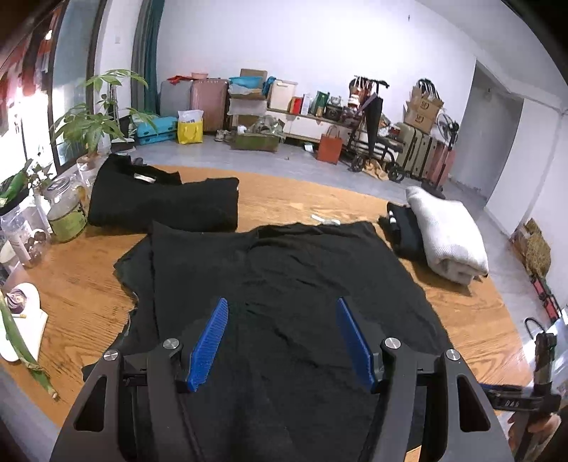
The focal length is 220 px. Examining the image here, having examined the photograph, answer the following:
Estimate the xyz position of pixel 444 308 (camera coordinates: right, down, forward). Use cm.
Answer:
(34.0, 13.9, 34.9)

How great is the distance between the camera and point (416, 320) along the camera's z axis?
1.000 feet

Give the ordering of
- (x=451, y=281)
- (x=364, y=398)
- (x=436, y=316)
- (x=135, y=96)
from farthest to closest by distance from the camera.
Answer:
(x=135, y=96)
(x=451, y=281)
(x=436, y=316)
(x=364, y=398)

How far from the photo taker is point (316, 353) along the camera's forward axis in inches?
9.84

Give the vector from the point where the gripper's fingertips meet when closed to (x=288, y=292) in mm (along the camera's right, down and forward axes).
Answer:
(10, 39, 186)

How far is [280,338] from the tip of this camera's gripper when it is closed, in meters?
0.157

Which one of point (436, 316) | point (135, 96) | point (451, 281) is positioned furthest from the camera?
point (135, 96)

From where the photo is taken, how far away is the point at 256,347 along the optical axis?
0.245 meters

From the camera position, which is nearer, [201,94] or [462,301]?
[462,301]

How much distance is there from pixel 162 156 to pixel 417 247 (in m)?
2.038

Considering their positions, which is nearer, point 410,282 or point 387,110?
point 410,282

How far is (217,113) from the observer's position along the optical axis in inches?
82.05

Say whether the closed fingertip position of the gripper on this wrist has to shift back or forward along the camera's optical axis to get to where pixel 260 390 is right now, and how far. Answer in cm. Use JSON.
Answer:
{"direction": "forward", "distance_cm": 7.3}

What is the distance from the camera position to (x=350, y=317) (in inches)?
3.65

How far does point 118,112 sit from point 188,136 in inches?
41.25

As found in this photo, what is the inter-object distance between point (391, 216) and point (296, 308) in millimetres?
379

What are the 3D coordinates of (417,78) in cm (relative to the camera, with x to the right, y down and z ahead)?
(176.0, -212.7, 180.9)

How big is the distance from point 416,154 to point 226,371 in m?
2.940

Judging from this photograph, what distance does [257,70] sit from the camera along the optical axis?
1.897m

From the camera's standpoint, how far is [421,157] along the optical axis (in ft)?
7.304

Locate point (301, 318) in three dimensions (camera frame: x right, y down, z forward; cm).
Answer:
(2.7, 10.5, 28.8)

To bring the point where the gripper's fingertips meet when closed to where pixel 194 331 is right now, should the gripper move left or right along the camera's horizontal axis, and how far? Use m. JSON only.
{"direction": "left", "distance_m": 0.036}

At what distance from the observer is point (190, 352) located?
69mm

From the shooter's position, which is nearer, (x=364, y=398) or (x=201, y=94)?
(x=364, y=398)

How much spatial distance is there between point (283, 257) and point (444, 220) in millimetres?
398

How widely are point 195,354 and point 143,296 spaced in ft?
0.817

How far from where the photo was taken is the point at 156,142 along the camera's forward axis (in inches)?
77.98
